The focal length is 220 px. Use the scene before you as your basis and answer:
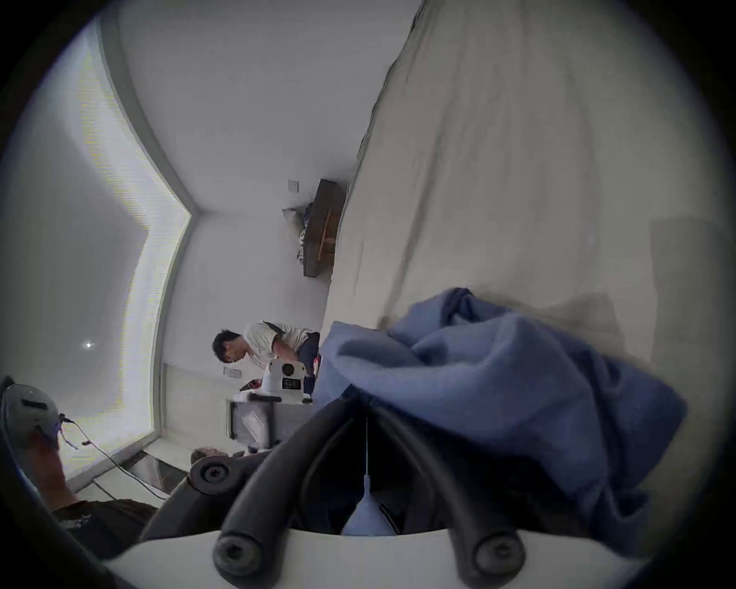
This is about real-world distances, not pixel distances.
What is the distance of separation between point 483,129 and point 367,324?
0.808 ft

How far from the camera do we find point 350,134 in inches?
47.19

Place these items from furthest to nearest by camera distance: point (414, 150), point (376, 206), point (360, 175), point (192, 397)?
point (192, 397) → point (360, 175) → point (376, 206) → point (414, 150)

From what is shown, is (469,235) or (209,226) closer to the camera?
(469,235)

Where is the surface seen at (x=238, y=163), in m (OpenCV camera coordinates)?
(-1.122, -1.134, 1.450)

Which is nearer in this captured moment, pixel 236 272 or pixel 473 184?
pixel 473 184

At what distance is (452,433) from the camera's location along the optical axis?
65 mm

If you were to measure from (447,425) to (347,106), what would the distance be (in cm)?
148.3

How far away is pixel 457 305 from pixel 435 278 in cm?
4.5

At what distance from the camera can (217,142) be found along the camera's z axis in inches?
46.29

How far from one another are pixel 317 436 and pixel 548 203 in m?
0.121

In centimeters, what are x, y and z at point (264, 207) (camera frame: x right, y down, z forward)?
(-114.1, -97.0, 212.0)

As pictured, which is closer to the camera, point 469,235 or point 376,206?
point 469,235

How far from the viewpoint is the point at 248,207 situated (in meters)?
2.120

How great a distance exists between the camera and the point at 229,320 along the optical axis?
2.140 meters

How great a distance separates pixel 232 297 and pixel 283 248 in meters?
0.820

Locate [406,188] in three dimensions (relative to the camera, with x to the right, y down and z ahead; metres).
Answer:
(0.045, -0.123, 0.231)

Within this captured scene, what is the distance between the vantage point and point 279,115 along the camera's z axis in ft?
3.362

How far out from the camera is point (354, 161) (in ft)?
4.726

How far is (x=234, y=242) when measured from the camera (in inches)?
88.48

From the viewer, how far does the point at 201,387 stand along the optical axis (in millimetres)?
1926

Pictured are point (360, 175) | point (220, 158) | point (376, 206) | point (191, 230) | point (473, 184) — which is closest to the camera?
point (473, 184)

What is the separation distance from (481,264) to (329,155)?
5.531 ft
